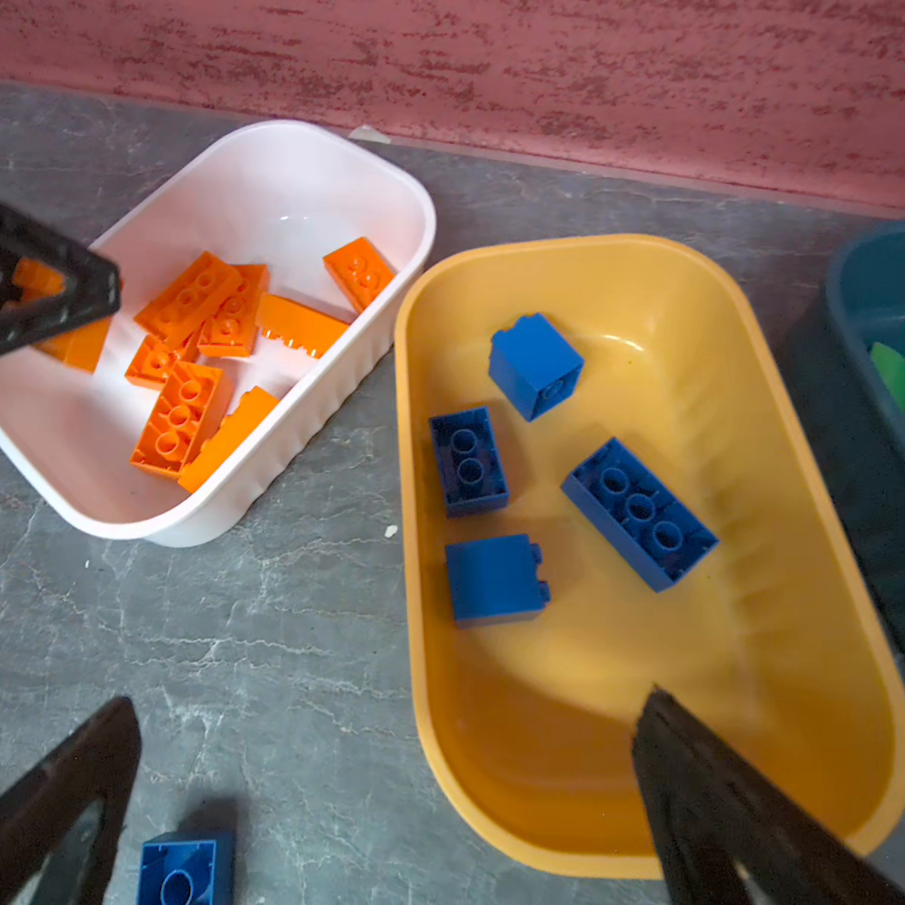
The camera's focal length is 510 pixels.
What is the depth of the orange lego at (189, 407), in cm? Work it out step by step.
Physical span ≈ 6.6 cm
Edge pixels: (159, 474), (208, 367)
Span in the image = sqrt((208 - 159)^2 + (474 - 367)^2) = 118 px
Depth = focal length * physical span / span in the image = 510 * 6.6 / 118 = 28.5 cm
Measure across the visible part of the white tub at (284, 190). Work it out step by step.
Physical span ≈ 24.5 cm
Edge pixels: (51, 505), (375, 157)
Span in the image = sqrt((375 - 51)^2 + (505 - 157)^2) = 475 px
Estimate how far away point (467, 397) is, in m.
0.298
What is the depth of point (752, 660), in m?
0.225
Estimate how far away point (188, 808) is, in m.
0.231
